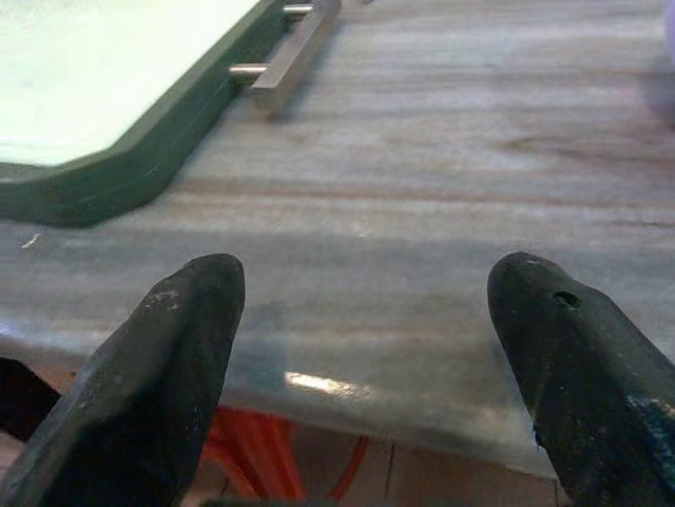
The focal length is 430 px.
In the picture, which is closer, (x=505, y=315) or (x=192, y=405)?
(x=192, y=405)

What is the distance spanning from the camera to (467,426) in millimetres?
93

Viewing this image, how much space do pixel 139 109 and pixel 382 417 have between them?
0.424ft

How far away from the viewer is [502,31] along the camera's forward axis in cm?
23.0

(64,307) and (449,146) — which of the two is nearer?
(64,307)

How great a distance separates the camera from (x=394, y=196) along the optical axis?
0.14 m

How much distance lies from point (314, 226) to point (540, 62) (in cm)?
14.7

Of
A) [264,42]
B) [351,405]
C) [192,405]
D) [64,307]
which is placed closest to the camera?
[192,405]

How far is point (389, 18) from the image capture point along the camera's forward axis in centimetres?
25.0

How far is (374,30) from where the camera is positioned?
0.785ft

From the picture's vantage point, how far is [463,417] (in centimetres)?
9.4

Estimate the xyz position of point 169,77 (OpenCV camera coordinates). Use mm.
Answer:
(-68, -68, 165)

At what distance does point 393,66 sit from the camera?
0.21 metres

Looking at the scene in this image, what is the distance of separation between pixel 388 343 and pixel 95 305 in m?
0.08

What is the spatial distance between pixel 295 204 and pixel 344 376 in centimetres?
6.3

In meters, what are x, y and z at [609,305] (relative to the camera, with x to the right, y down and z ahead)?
(0.045, 0.009, 0.073)

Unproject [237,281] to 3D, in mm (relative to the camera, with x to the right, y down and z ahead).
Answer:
(-26, 7, 104)

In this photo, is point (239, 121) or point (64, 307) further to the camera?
point (239, 121)

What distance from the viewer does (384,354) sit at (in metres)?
0.10

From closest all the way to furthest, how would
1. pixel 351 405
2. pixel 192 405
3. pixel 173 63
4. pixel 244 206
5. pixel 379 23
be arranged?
pixel 192 405 → pixel 351 405 → pixel 244 206 → pixel 173 63 → pixel 379 23

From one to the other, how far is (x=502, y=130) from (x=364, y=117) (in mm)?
55

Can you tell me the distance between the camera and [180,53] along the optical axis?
0.588ft
